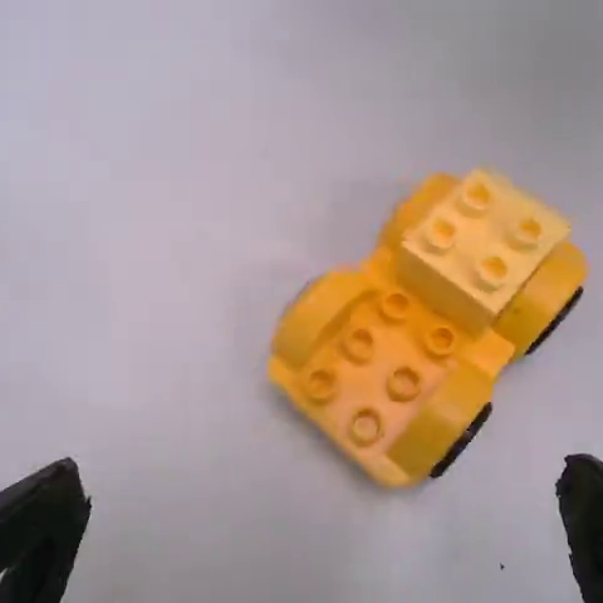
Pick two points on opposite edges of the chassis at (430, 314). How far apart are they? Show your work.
True size ≈ 9.0 cm
Edges: (326, 435), (532, 198)
Size in the image = √((532 − 326)² + (435 − 198)²) = 314 px
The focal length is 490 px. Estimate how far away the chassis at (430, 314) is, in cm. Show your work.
Distance = focal length × true size / size in the image = 490 × 9.0 / 314 = 14.0 cm
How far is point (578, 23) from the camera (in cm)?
23.2
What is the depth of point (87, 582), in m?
0.137
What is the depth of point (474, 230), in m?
0.138
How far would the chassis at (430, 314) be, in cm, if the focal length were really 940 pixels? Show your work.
Distance = focal length × true size / size in the image = 940 × 9.0 / 314 = 26.9 cm
